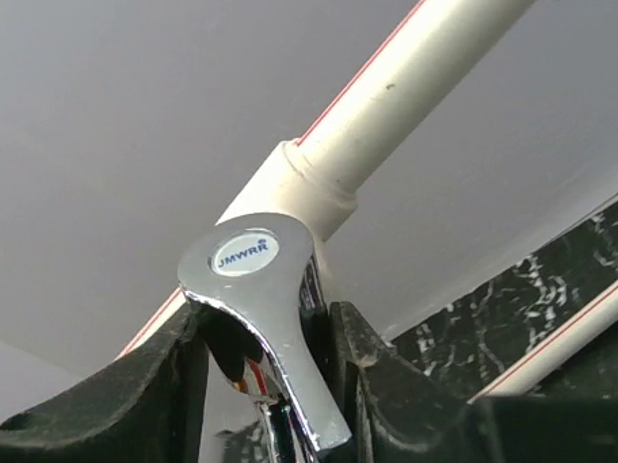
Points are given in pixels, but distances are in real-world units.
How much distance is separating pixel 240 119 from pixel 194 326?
48.3cm

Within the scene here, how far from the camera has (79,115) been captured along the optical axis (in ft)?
1.959

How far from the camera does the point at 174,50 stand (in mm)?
546

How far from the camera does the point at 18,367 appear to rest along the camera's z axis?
860mm

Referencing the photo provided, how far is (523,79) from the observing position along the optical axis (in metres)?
0.544

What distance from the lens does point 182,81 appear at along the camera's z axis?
56.5 centimetres

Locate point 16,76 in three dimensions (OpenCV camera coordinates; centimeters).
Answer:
(-28.6, -15.2, 57.1)

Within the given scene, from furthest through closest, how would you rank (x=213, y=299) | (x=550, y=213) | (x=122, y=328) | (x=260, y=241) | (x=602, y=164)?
(x=122, y=328) > (x=550, y=213) > (x=602, y=164) > (x=260, y=241) > (x=213, y=299)

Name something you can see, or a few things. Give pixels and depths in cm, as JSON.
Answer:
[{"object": "white pipe", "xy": [403, 50], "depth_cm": 17.4}, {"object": "chrome faucet", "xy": [260, 307], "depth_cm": 13.5}]

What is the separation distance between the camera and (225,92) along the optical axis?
0.571m

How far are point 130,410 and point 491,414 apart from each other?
56mm

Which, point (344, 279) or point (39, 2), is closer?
point (39, 2)

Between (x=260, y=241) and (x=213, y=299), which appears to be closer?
(x=213, y=299)

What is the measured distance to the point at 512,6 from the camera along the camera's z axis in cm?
16.8

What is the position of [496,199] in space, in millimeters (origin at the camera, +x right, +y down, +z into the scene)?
(199, -34, 626)

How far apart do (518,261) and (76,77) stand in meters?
0.501

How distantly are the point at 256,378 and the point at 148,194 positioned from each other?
556 millimetres

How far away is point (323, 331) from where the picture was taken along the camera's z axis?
0.137 meters
